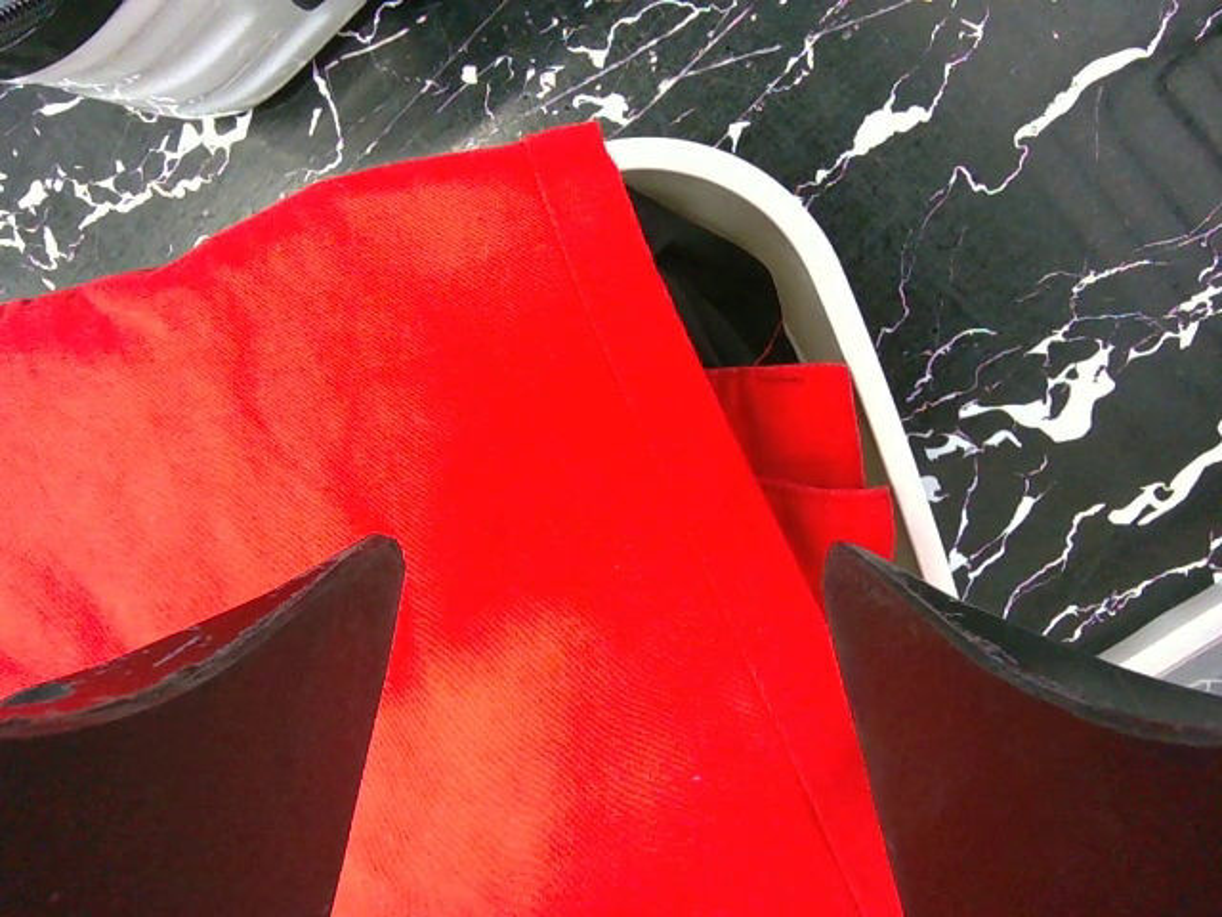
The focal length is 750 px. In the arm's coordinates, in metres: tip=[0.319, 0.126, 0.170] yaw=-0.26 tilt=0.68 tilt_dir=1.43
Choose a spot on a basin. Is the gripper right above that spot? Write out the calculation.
Basin: at (812, 287)
Where the gripper would land: (622, 529)
Gap right in the image ≈ 0.048 m
Gap up in the image ≈ 0.056 m
Image right, in the arm's axes = (cos(yaw), sin(yaw)) = (cos(-0.26), sin(-0.26)) = (0.966, -0.257)
Image up, in the arm's axes = (-sin(yaw), cos(yaw)) = (0.257, 0.966)
Move = gap right × image right + gap up × image up = 0.048 × (0.966, -0.257) + 0.056 × (0.257, 0.966) = (0.061, 0.042) m
Goal = tip + move = (0.319, 0.126) + (0.061, 0.042) = (0.380, 0.168) m
Length of the move = √(0.061² + 0.042²) = 0.074 m
Lined up (within 0.02 m)? 0.074 ≥ 0.02, so no
